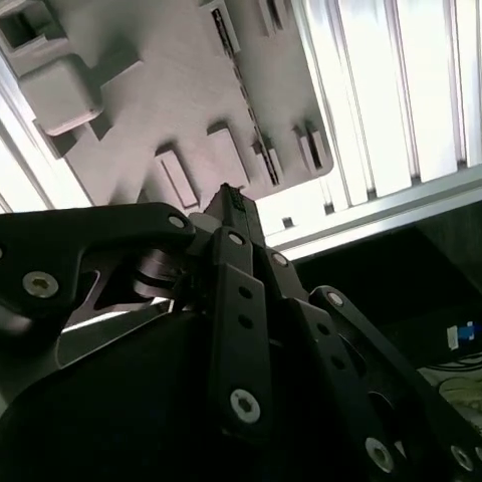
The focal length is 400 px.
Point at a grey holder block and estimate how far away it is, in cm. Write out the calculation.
Position in the image: (57, 92)
Edges: (34, 110), (86, 83)
Apparent size = sqrt((86 - 34)**2 + (110 - 83)**2) = 59 px
True size ~ 2.8 cm
Depth = focal length * true size / apparent size = 400 * 2.8 / 59 = 19.0 cm
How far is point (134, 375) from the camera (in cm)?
7.1
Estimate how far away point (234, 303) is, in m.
0.090
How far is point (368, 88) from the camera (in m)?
0.313
